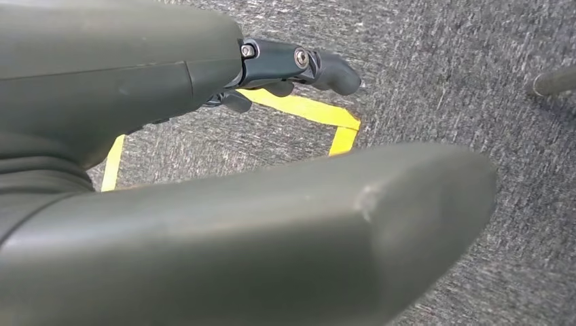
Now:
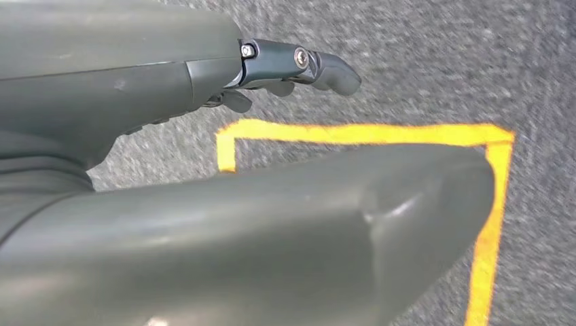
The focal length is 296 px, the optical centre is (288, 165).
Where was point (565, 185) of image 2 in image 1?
out of view
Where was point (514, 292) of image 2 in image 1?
out of view
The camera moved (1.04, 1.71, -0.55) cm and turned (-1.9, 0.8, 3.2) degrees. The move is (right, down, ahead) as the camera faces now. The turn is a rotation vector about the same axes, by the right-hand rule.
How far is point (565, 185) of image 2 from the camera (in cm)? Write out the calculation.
In image 1: out of view, so can't triangulate
Depth: about 39.2 cm
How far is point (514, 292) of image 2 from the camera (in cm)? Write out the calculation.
In image 1: out of view, so can't triangulate
Depth: about 43.3 cm
